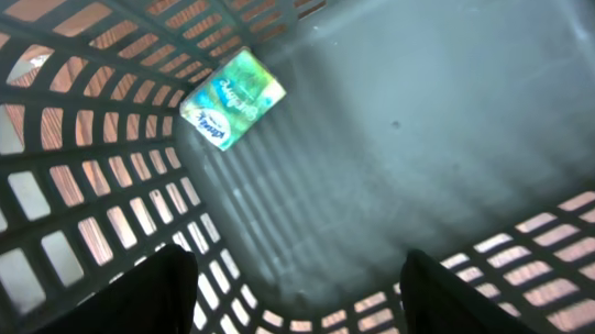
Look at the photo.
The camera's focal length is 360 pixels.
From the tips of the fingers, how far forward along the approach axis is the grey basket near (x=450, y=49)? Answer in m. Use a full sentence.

Along the tool axis, the grey basket near (x=450, y=49) sits beyond the tool tip by 0.234 meters.

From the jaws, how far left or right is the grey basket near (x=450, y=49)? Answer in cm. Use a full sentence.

Relative to the jaws, the side-to-side position of the grey basket near (x=450, y=49) is 13.3 centimeters to the right.

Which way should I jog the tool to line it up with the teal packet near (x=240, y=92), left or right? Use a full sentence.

Relative to my fingers, the teal packet near (x=240, y=92) is on my left.

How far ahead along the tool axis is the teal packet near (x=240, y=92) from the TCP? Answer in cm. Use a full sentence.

The teal packet near (x=240, y=92) lies ahead of the gripper tips, along the gripper axis, by 20.2 centimeters.

